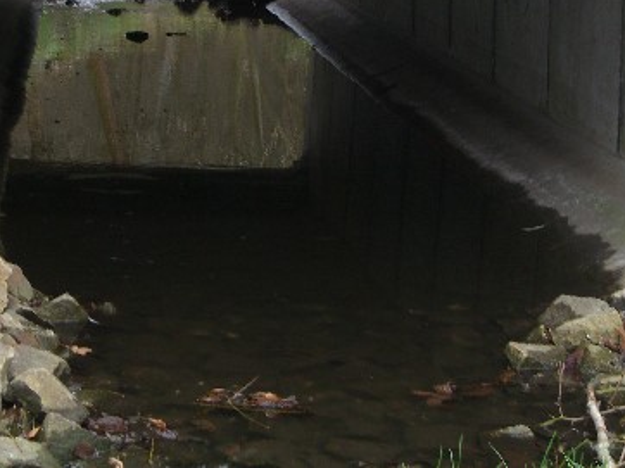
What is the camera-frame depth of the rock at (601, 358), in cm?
751.6
